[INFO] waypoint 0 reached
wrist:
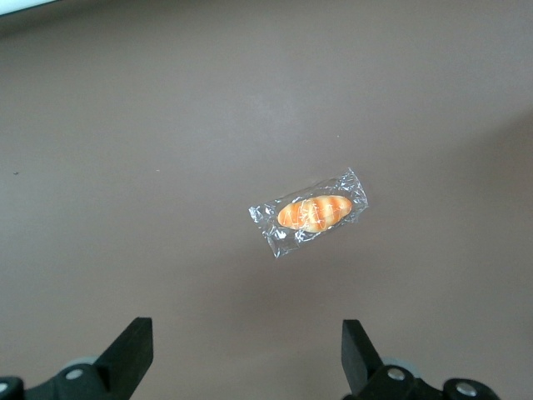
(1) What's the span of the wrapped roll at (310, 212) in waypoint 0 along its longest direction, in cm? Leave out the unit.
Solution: 13.7
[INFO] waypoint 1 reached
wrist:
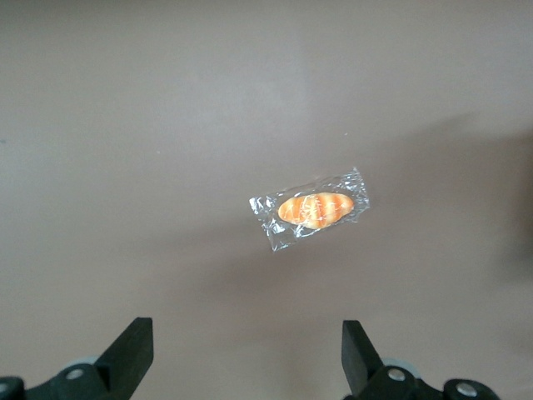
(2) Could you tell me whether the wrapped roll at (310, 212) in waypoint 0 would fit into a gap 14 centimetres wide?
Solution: Yes.
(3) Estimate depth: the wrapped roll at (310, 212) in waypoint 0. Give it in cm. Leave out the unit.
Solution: 58.4
